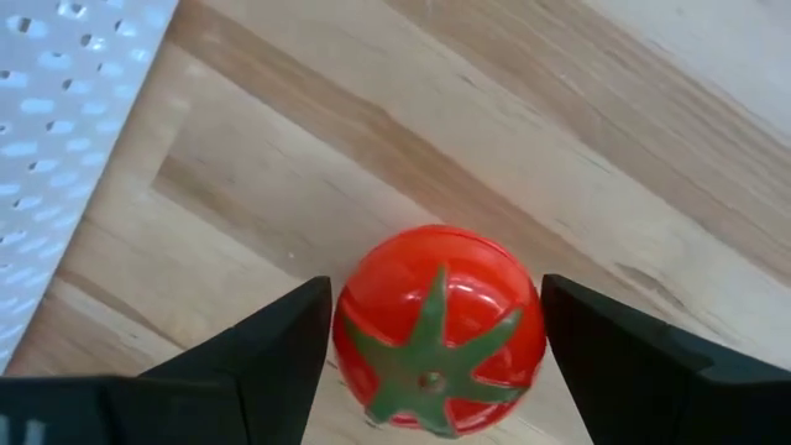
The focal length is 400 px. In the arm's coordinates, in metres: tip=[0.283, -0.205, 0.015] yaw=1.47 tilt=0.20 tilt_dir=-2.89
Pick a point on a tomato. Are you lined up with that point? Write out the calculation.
Tomato: at (440, 339)
Going straight down, the gripper lands at: (442, 292)
Offset right in the image ≈ -0.001 m
Offset up in the image ≈ -0.002 m
Image right, in the arm's axes = (cos(yaw), sin(yaw)) = (cos(1.47), sin(1.47)) = (0.101, 0.995)
Image up, in the arm's axes = (-sin(yaw), cos(yaw)) = (-0.995, 0.101)
Move = offset right · image right + offset up · image up = -0.001 · (0.101, 0.995) + (-0.002) · (-0.995, 0.101) = (0.002, -0.001) m
Goal = tip + move = (0.283, -0.205) + (0.002, -0.001) = (0.285, -0.206) m
Distance to move = √(0.002² + (-0.001)²) = 0.002 m
Lined up (within 0.02 m)? 0.002 < 0.02, so yes
